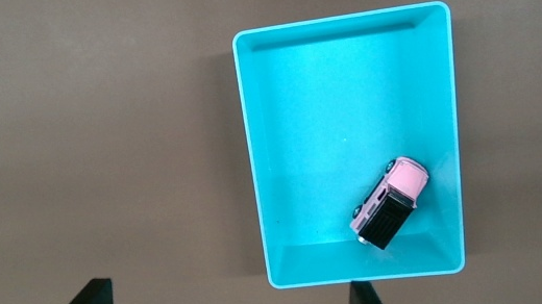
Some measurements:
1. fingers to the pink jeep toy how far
The fingertips are 38.5 cm from the pink jeep toy.
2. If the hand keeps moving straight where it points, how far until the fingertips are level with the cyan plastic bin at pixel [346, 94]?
41.5 cm forward.
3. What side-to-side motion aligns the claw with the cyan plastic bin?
Maybe 13.4 cm right.
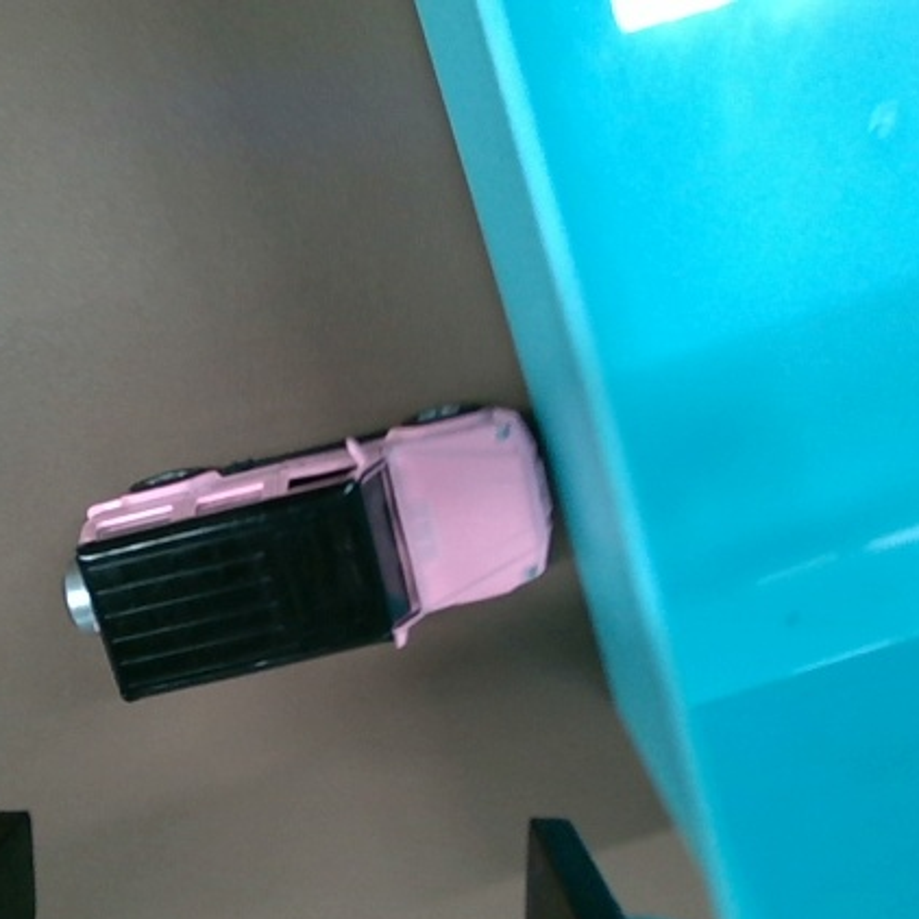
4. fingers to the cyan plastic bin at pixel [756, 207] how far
The fingertips are 20.1 cm from the cyan plastic bin.
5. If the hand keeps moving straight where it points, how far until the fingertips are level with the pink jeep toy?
4.4 cm forward.
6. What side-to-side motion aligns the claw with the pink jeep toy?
Maybe 1.3 cm left.
